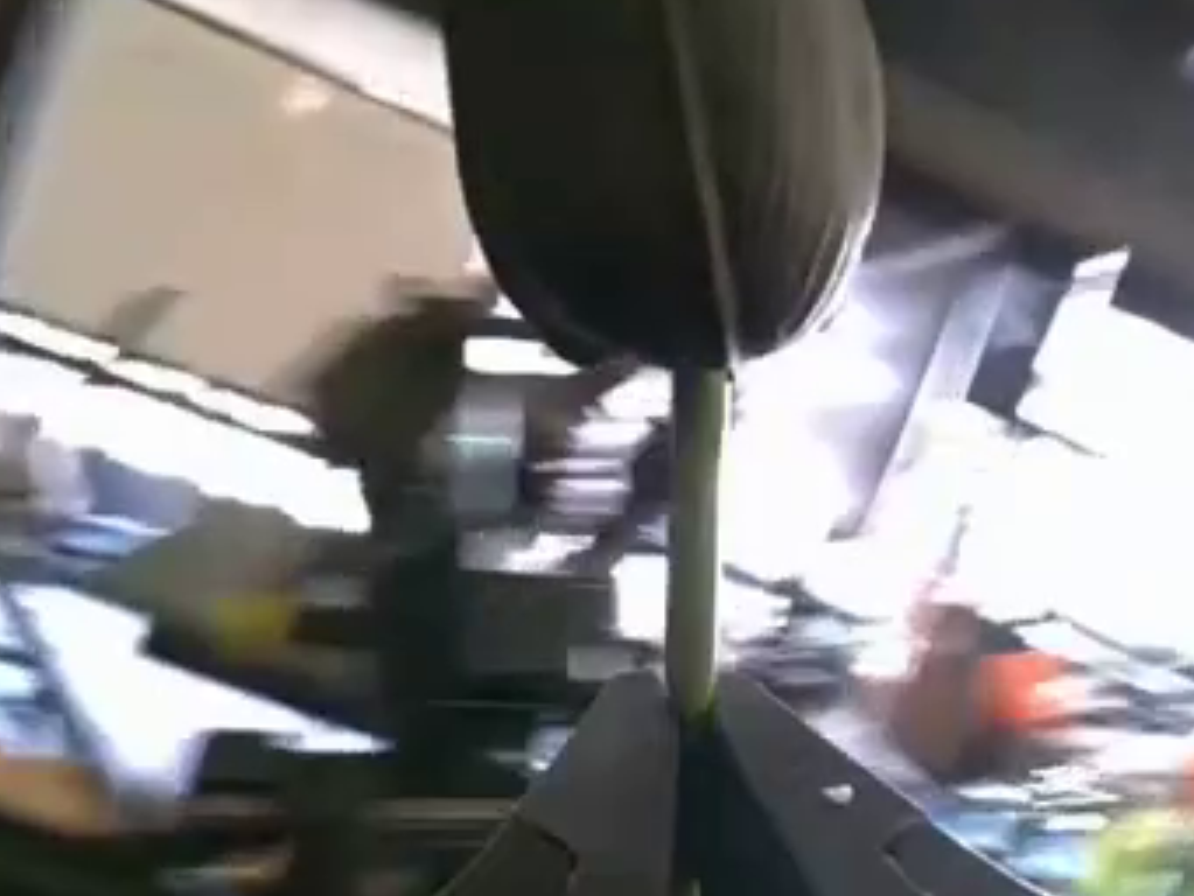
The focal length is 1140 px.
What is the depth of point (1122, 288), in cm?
352.3
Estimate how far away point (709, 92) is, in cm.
9.8
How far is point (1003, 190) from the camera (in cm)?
344.0
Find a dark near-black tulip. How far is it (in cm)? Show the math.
Location: (667, 110)
Edges: (456, 133), (880, 133)
Size in pixels = 880 − 456 = 424 px
Physical size ≈ 3.9 cm
Distance = focal length × physical size / size in pixels = 1140 × 3.9 / 424 = 10.5 cm
